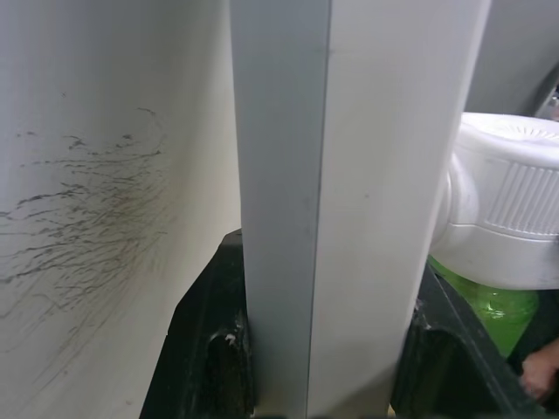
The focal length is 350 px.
Prompt: Is point (92, 303) nearer to the camera than point (216, 257), or the other way round?
[A] point (92, 303)
[B] point (216, 257)
Response: B

Prompt: What's the distance to point (41, 208) from the camera position?
[A] 0.075 m
[B] 0.122 m
[C] 0.200 m
Response: A

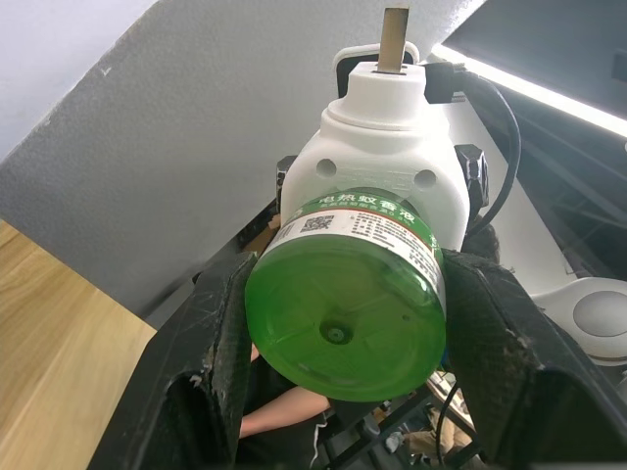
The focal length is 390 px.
Prompt: Is point (240, 263) nearer to the camera than point (286, 211), or the other way round?
[A] point (240, 263)
[B] point (286, 211)
Response: A

Prompt: What's the distance to point (566, 350) from the camera position?
[A] 0.097 m
[B] 0.157 m
[C] 0.060 m
Response: C

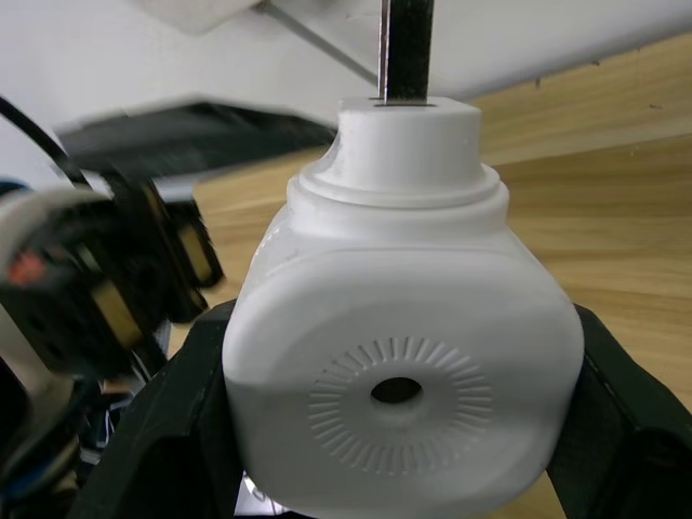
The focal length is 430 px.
Prompt: Is point (17, 358) nearer to the camera than point (402, 71), or the other way round?
[A] point (17, 358)
[B] point (402, 71)
Response: B

Prompt: What's the distance to point (162, 60) from the camera position?
[A] 0.704 m
[B] 0.160 m
[C] 0.335 m
[D] 1.480 m
Response: C

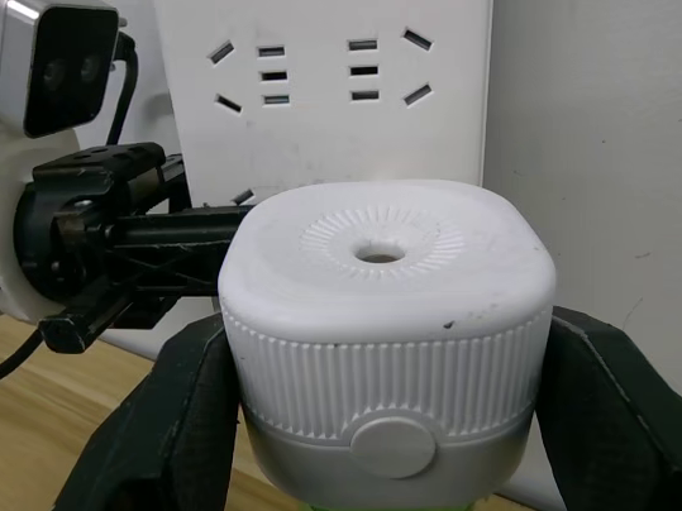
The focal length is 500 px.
Prompt: Is point (6, 463) nearer to the camera than point (363, 158), or the other way round?
[A] point (363, 158)
[B] point (6, 463)
Response: A

Prompt: What's the distance to point (203, 160) from the camera position?
[A] 0.151 m
[B] 0.096 m
Response: A

